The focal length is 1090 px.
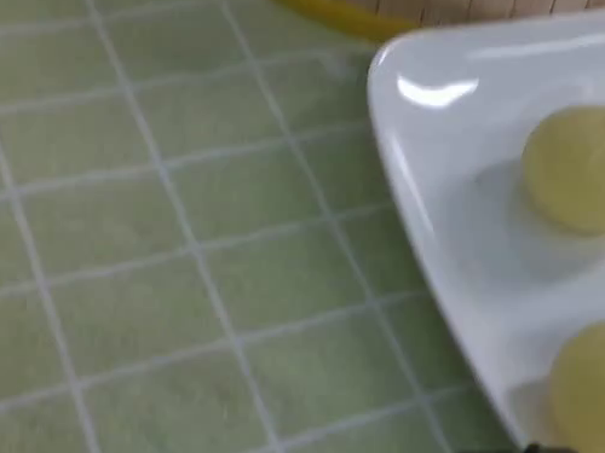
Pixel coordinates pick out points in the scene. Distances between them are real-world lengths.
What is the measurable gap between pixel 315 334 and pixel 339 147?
0.277 feet

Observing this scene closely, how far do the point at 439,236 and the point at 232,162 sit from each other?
0.080m

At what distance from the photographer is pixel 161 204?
1.282 feet

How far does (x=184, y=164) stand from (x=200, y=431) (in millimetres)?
108

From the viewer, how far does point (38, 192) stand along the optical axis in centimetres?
39.0

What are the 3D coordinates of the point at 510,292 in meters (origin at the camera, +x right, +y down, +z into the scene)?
(0.071, 0.023, 0.372)

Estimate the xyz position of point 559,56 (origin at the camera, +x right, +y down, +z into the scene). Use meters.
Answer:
(0.106, -0.071, 0.444)

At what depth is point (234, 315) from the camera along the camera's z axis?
364 mm

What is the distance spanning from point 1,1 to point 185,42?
0.071m

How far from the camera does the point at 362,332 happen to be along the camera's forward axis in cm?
36.4

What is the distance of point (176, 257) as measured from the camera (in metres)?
0.377

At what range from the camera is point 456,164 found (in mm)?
407

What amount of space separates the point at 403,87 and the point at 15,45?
14.6 centimetres

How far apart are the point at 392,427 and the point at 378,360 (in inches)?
0.97

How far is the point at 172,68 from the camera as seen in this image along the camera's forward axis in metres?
0.432

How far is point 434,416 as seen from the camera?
346mm

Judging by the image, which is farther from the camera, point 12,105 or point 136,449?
point 12,105

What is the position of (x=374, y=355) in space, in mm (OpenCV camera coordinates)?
(23, 43, 359)

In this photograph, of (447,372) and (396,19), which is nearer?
(447,372)

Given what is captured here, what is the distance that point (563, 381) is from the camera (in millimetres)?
323
